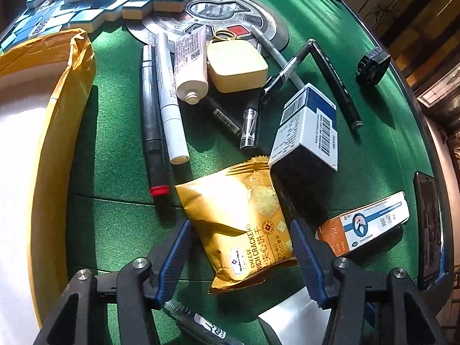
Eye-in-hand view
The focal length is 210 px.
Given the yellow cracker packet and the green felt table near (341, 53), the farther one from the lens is the green felt table.
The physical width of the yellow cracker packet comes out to 5.3 cm.
